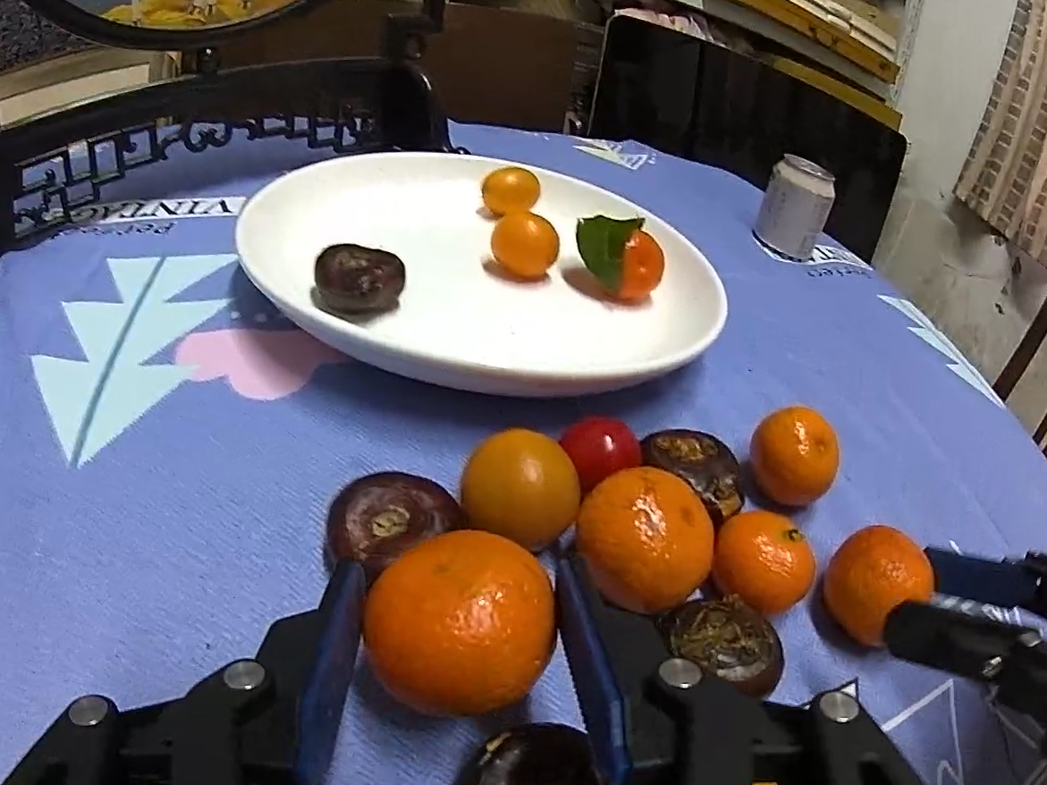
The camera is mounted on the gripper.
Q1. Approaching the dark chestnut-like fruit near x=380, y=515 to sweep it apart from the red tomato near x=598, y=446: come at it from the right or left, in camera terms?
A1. right

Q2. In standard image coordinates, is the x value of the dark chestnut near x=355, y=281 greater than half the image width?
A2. no

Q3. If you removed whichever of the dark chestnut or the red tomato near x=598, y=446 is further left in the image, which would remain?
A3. the red tomato

